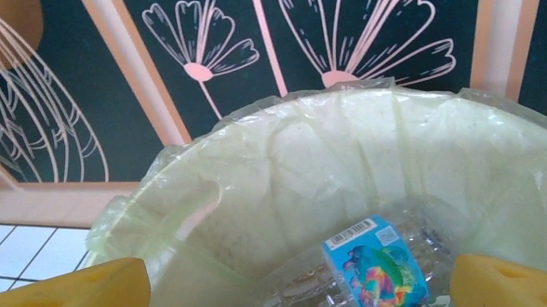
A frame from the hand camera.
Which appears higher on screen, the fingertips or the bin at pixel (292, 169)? the bin at pixel (292, 169)
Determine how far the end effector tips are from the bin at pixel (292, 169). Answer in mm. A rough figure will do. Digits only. 188
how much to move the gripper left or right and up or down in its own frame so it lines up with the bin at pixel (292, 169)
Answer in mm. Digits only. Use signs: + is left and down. +1, +73
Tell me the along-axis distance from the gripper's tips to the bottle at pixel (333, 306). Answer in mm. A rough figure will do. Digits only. 104
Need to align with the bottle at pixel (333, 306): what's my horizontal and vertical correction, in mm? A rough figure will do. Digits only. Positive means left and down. -26, +139
